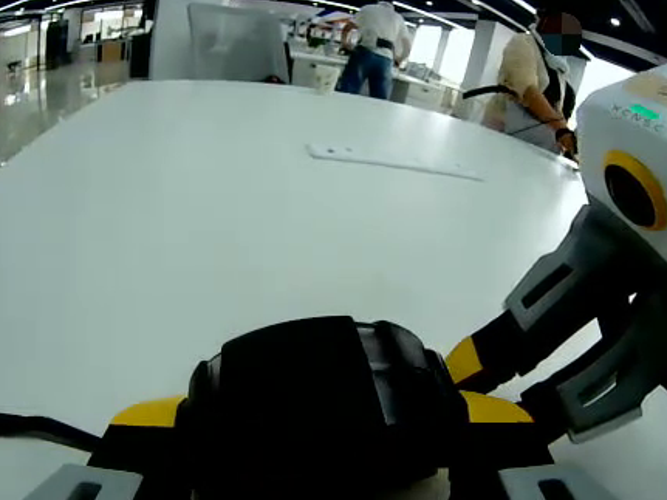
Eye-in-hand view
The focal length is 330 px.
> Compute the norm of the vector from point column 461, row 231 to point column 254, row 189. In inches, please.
8.8 inches
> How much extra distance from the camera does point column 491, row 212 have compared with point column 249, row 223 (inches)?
5.5 inches
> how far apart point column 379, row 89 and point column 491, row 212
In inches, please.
96.4 inches
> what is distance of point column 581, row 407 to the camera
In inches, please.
3.3 inches
